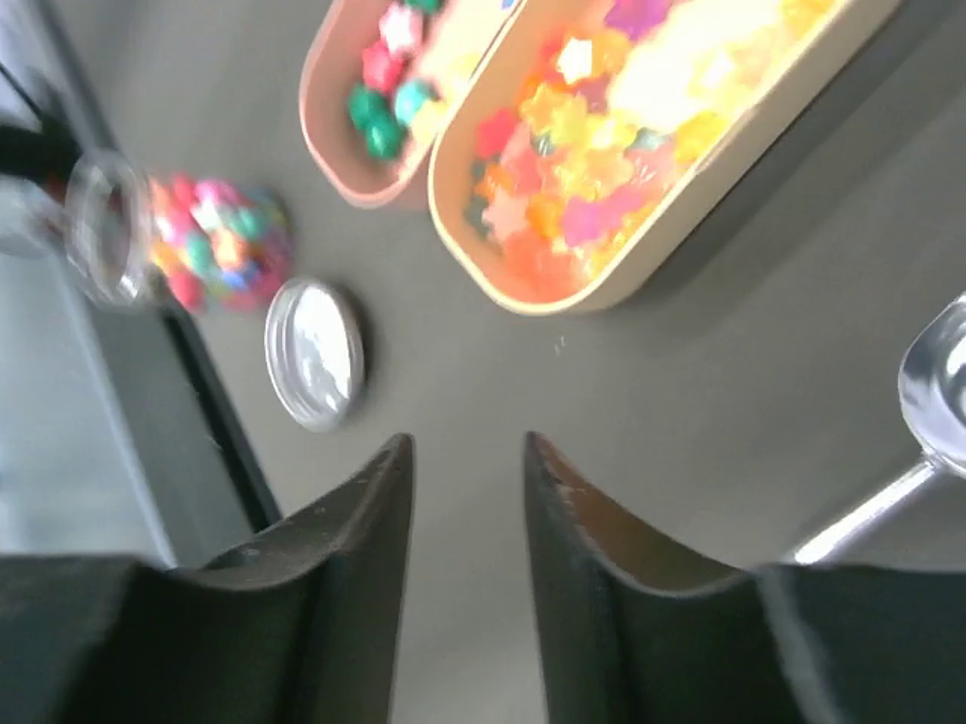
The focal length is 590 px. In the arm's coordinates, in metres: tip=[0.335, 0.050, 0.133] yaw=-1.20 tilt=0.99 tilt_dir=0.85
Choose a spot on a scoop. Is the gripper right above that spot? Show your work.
Scoop: at (933, 362)
Going straight down, the gripper lands at: (635, 409)
Error right in the image ≈ 0.101 m
Error up in the image ≈ 0.022 m
Image right, in the arm's axes = (cos(yaw), sin(yaw)) = (cos(-1.20), sin(-1.20)) = (0.362, -0.932)
Image up, in the arm's axes = (-sin(yaw), cos(yaw)) = (0.932, 0.362)
Move = error right × image right + error up × image up = 0.101 × (0.362, -0.932) + 0.022 × (0.932, 0.362) = (0.057, -0.086) m
Target = tip + move = (0.335, 0.050) + (0.057, -0.086) = (0.392, -0.036) m
Distance to move = √(0.057² + (-0.086)²) = 0.103 m
Lined up (within 0.02 m)? 0.103 ≥ 0.02, so no
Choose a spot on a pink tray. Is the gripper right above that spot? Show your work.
Pink tray: at (468, 26)
Going straight down, the gripper lands at: (635, 409)
Error right in the image ≈ -0.086 m
Error up in the image ≈ 0.182 m
Image right, in the arm's axes = (cos(yaw), sin(yaw)) = (cos(-1.20), sin(-1.20)) = (0.362, -0.932)
Image up, in the arm's axes = (-sin(yaw), cos(yaw)) = (0.932, 0.362)
Move = error right × image right + error up × image up = -0.086 × (0.362, -0.932) + 0.182 × (0.932, 0.362) = (0.138, 0.146) m
Target = tip + move = (0.335, 0.050) + (0.138, 0.146) = (0.473, 0.196) m
Distance to move = √(0.138² + 0.146²) = 0.201 m
Lined up (within 0.02 m)? 0.201 ≥ 0.02, so no
